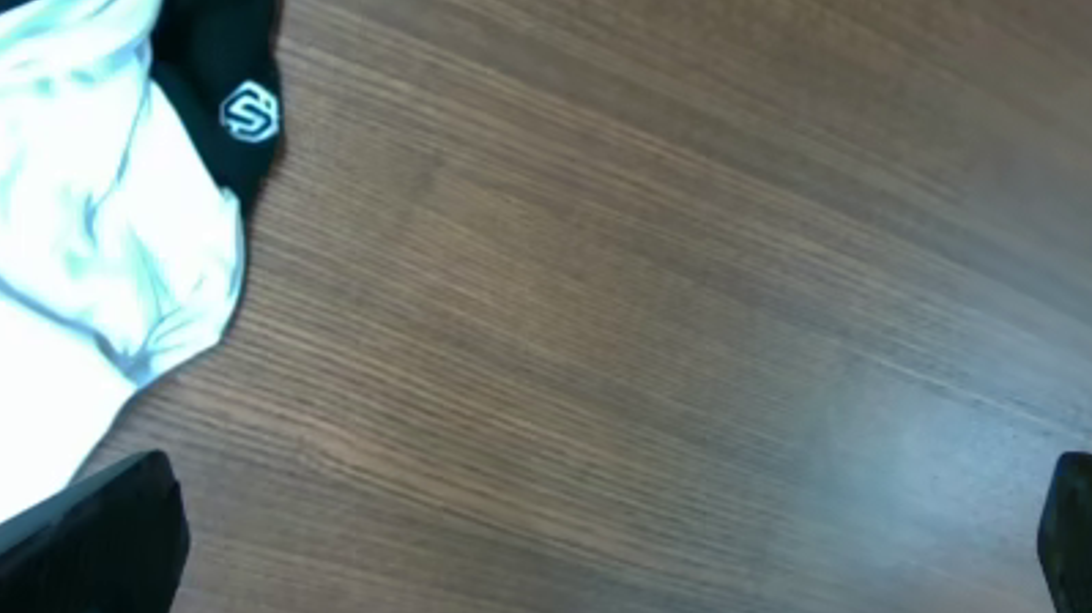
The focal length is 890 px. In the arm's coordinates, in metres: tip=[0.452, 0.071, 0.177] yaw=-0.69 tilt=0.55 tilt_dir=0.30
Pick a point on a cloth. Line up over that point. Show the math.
Cloth: pixel (12, 116)
Spot straight below the gripper: (425, 287)
Offset right in the image ≈ -0.103 m
Offset up in the image ≈ 0.049 m
Image right, in the arm's axes = (cos(yaw), sin(yaw)) = (cos(-0.69), sin(-0.69)) = (0.771, -0.637)
Image up, in the arm's axes = (-sin(yaw), cos(yaw)) = (0.637, 0.771)
Move = offset right × image right + offset up × image up = -0.103 × (0.771, -0.637) + 0.049 × (0.637, 0.771) = (-0.048, 0.103) m
Target = tip + move = (0.452, 0.071) + (-0.048, 0.103) = (0.404, 0.174) m
Distance to move = √((-0.048)² + 0.103²) = 0.114 m
Lined up before the move (within 0.02 m)? 0.114 ≥ 0.02, so no
